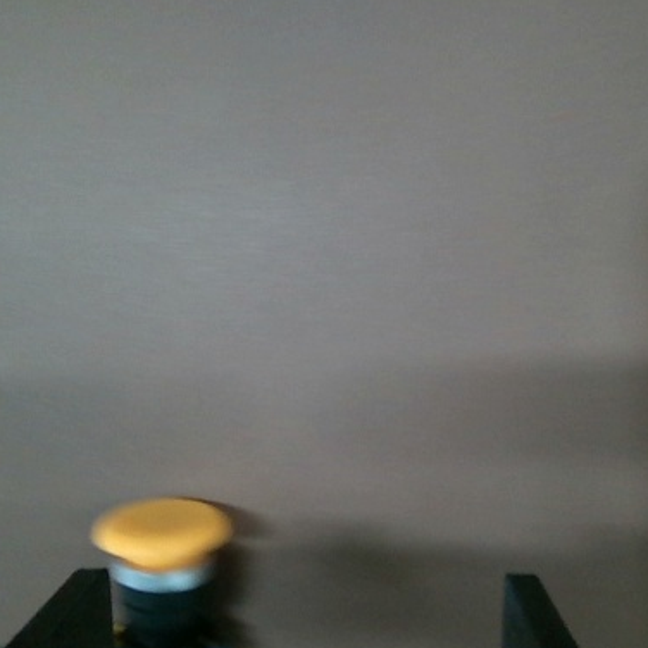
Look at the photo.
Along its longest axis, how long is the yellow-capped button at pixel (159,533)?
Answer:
about 1.7 inches
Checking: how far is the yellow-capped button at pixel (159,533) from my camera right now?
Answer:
about 8.0 inches
